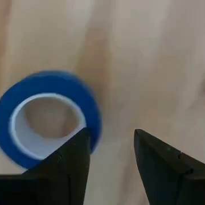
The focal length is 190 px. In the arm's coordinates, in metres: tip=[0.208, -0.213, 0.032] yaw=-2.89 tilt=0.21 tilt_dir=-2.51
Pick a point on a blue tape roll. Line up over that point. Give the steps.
Blue tape roll: at (47, 116)
Going straight down, the gripper lands at: (100, 117)
Error right in the picture ≈ -0.040 m
Error up in the picture ≈ 0.003 m
Picture right, in the arm's axes = (cos(yaw), sin(yaw)) = (cos(-2.89), sin(-2.89)) = (-0.969, -0.249)
Picture up, in the arm's axes = (-sin(yaw), cos(yaw)) = (0.249, -0.969)
Move = error right * picture right + error up * picture up = -0.040 * (-0.969, -0.249) + 0.003 * (0.249, -0.969) = (0.040, 0.007) m
Target = tip + move = (0.208, -0.213) + (0.040, 0.007) = (0.248, -0.206) m
Length of the move = sqrt(0.040^2 + 0.007^2) = 0.041 m
Lined up already (within 0.02 m)? 0.041 >= 0.02, so no
